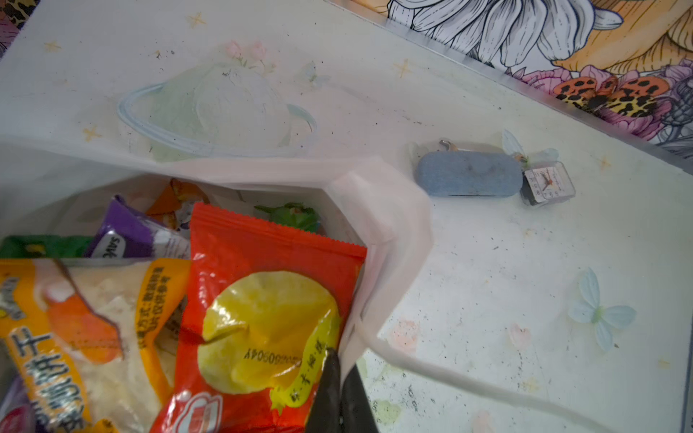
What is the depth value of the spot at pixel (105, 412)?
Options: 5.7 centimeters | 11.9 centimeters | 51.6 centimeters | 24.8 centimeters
11.9 centimeters
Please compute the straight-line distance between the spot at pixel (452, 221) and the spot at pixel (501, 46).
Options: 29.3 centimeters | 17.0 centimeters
29.3 centimeters
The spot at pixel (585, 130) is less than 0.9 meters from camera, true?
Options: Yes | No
Yes
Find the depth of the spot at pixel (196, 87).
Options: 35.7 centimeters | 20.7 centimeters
35.7 centimeters
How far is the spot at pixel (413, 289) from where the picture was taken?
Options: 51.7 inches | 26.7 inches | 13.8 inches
13.8 inches
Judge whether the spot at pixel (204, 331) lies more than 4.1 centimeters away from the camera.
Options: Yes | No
Yes
